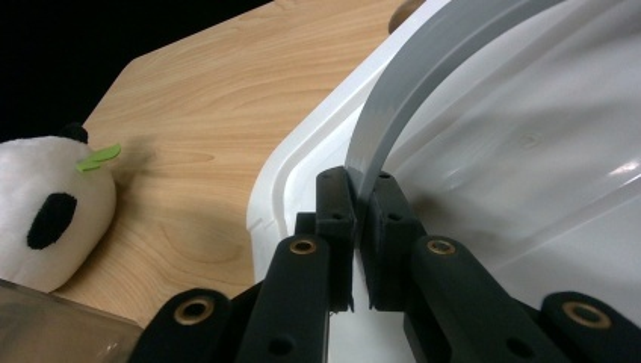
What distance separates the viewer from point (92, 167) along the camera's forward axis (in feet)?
0.861

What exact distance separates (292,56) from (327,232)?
0.699ft

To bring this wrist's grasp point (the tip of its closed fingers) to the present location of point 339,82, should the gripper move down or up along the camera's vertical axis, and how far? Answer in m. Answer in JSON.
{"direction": "up", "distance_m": 0.069}

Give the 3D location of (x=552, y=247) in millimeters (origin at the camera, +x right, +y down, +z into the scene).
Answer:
(61, 18, 86)

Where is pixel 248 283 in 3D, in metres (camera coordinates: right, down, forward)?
(-0.036, 0.052, 0.166)

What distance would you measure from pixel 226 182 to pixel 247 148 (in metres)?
0.027

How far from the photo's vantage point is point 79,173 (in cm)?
25.4

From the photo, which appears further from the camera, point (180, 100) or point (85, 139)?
point (180, 100)

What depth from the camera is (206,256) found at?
0.195 metres

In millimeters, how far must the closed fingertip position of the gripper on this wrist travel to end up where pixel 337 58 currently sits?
142

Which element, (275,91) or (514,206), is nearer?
(514,206)

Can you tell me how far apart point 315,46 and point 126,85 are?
0.391 meters

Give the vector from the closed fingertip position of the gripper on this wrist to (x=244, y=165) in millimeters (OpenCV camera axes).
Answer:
(-59, -17, 108)

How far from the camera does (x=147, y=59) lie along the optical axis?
0.508 m

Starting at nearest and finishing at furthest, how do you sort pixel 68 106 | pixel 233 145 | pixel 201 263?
pixel 201 263, pixel 233 145, pixel 68 106

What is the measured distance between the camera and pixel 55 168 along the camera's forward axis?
0.241m

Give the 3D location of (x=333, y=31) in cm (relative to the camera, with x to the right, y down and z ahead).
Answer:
(1.0, -11.2, 24.4)

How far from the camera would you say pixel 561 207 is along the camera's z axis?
0.089m

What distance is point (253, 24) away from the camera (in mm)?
338

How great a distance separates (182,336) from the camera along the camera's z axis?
0.052 meters

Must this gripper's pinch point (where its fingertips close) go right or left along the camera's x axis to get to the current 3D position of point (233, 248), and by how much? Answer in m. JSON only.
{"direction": "left", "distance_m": 0.058}

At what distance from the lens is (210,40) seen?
38.8 centimetres

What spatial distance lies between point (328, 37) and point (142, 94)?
30.2cm

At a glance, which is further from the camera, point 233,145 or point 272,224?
point 233,145

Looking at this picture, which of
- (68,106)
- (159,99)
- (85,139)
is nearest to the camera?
(85,139)

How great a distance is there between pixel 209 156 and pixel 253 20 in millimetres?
177

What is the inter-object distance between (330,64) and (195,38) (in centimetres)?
28.2
